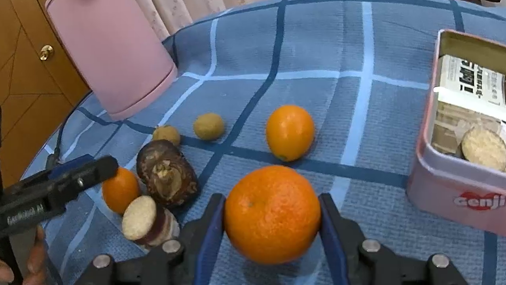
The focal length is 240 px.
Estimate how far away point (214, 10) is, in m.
0.893
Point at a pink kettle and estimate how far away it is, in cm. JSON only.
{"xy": [114, 49], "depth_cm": 25.9}
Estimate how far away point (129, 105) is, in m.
0.306
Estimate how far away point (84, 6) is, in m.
0.204
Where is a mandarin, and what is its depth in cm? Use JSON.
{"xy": [273, 208], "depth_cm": 9.7}
